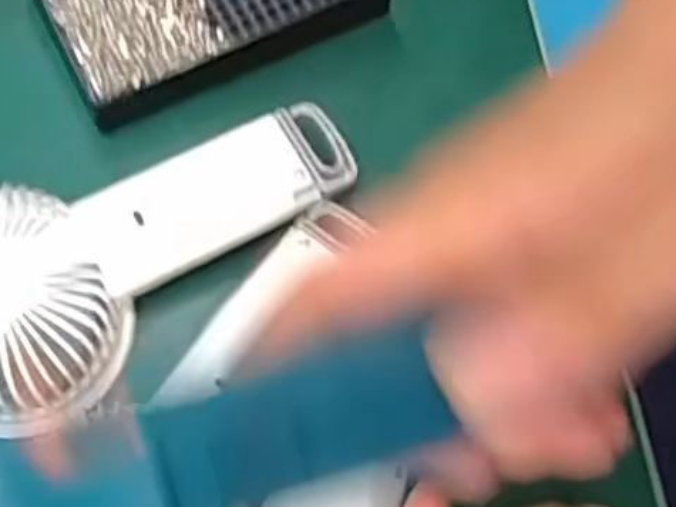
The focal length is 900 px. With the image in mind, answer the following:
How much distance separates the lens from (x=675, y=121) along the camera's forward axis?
7.29 inches

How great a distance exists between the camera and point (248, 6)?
384 millimetres

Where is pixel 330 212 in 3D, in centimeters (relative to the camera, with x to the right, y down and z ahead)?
(-0.5, -1.6, 34.9)

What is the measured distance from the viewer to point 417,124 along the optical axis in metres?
0.38

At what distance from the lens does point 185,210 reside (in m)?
0.33

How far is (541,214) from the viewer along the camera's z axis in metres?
0.18

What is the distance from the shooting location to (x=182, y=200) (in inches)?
13.01

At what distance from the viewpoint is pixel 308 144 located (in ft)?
1.16

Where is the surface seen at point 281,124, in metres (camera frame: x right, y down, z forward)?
(-0.024, -0.050, 0.354)

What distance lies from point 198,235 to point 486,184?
0.16m

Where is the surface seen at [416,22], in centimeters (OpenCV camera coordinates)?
(3.0, -9.8, 39.7)

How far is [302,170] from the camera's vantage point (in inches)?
13.43

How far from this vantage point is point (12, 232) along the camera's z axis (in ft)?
1.01

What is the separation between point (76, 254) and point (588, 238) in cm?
19.1
